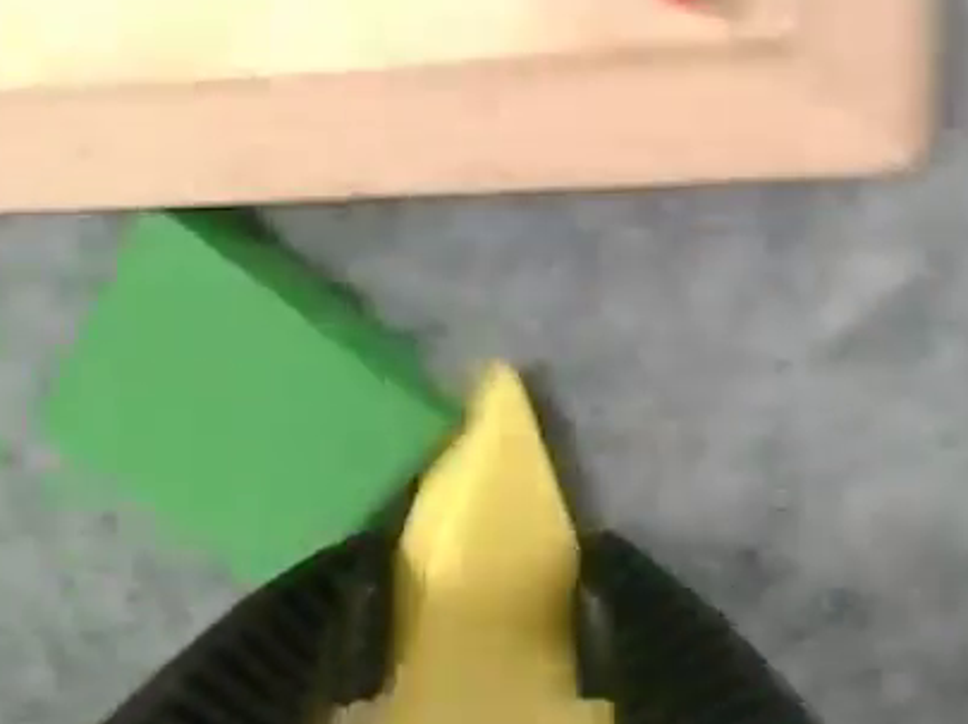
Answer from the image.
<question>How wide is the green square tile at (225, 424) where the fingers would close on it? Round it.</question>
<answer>4 centimetres</answer>
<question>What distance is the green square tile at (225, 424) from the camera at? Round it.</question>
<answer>12 centimetres</answer>
